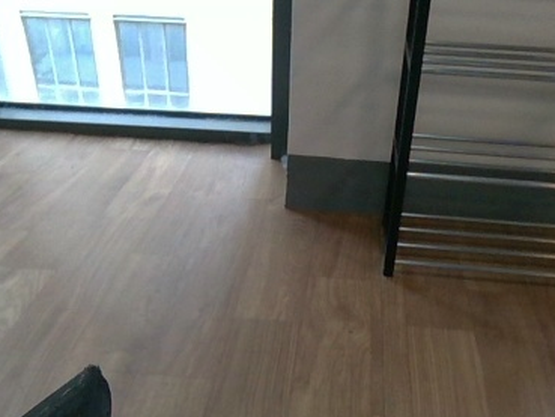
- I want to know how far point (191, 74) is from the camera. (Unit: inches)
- It's about 69.9 inches away.
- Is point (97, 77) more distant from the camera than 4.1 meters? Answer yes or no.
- no
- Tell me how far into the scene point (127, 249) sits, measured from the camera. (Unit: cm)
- I'd say 109.4 centimeters.
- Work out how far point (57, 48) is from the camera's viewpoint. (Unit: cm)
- Roughly 180.3 centimeters from the viewpoint.
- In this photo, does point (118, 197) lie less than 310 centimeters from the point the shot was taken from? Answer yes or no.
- yes
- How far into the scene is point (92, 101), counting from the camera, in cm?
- It's 185.0 centimeters away.
